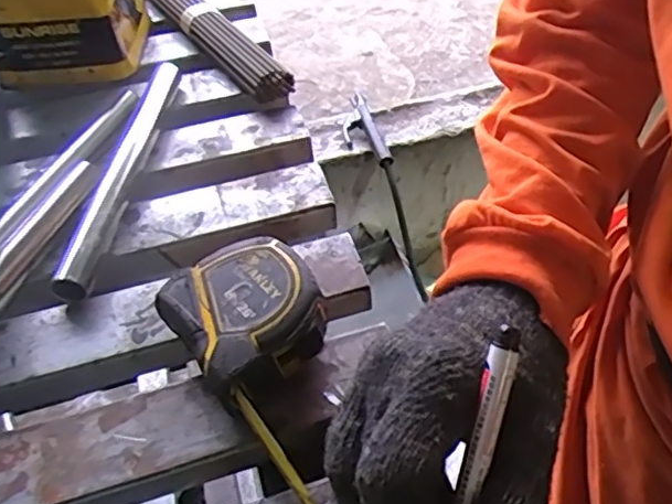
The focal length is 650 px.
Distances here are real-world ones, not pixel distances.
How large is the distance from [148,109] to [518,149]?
0.298m

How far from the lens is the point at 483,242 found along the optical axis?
0.315 metres

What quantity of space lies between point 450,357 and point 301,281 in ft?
0.360

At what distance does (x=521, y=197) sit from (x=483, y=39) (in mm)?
1575

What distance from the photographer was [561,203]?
0.309m

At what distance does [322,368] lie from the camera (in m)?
0.353

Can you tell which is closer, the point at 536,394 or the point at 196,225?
the point at 536,394

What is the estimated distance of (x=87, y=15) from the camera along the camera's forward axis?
51.6 cm

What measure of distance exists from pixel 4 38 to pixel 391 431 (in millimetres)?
458

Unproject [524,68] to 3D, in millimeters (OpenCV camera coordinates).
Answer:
(104, -101, 347)

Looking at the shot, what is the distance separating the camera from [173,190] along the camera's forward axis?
46.9cm

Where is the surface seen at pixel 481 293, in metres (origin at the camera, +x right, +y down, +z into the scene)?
(0.068, 0.019, 0.298)

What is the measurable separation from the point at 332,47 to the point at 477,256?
60.66 inches

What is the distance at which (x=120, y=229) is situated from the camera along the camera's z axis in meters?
0.434

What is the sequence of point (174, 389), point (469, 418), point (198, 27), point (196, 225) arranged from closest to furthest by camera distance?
point (469, 418), point (174, 389), point (196, 225), point (198, 27)

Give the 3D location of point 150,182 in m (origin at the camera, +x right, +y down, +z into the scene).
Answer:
(-0.131, -0.049, 0.468)

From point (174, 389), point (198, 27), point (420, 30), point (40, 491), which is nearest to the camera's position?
point (40, 491)

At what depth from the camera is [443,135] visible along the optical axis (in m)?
1.299

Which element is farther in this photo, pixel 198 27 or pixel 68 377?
pixel 198 27

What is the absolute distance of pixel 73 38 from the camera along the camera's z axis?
20.86 inches

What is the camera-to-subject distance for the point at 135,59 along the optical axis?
569 millimetres

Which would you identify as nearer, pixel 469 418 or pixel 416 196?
pixel 469 418

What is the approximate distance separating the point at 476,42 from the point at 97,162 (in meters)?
1.474
